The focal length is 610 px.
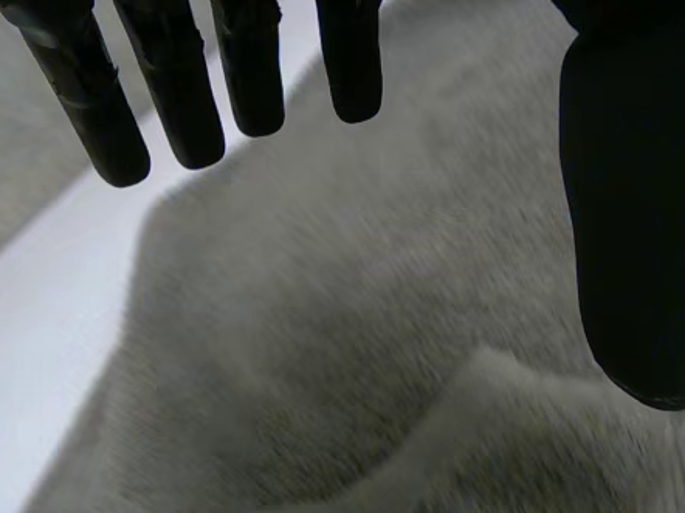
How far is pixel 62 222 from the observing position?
531 mm

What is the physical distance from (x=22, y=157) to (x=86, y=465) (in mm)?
400

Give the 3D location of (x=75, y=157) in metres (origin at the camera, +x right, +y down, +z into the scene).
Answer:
(-0.260, -0.096, 0.602)

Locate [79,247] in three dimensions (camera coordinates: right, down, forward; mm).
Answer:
(-200, -7, 469)

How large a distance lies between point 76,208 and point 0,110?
0.116 m

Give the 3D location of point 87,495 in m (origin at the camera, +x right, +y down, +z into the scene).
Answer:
(-0.107, 0.100, 0.252)

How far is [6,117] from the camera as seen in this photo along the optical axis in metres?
0.559

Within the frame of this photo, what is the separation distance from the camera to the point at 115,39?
2.004ft

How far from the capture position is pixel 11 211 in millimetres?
570

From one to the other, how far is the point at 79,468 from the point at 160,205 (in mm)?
223

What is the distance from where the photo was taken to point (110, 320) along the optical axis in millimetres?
357

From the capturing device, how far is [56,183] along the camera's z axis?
59.2 centimetres

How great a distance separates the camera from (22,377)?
0.362 meters

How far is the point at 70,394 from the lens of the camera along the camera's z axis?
0.319 metres

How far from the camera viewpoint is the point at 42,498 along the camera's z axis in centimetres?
26.6
